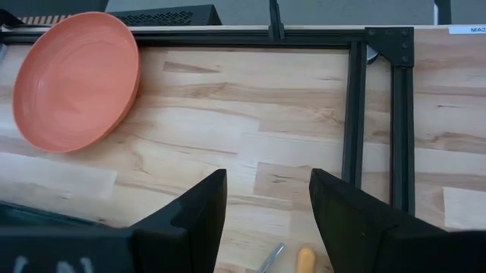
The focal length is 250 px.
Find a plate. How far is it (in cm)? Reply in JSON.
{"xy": [77, 79], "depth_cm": 45.9}
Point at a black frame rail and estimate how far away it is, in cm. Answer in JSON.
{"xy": [355, 114], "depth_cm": 31.8}
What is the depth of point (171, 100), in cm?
39.9
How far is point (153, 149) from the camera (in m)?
0.38
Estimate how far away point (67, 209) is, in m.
0.38
